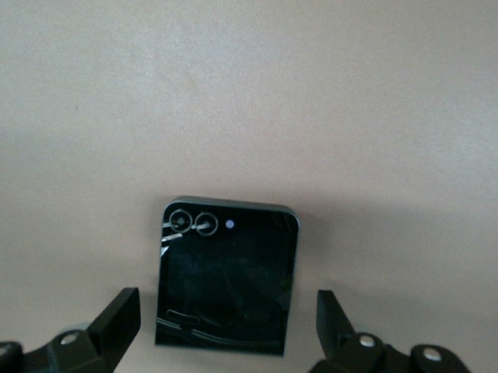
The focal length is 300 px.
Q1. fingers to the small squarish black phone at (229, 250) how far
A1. approx. 29 mm

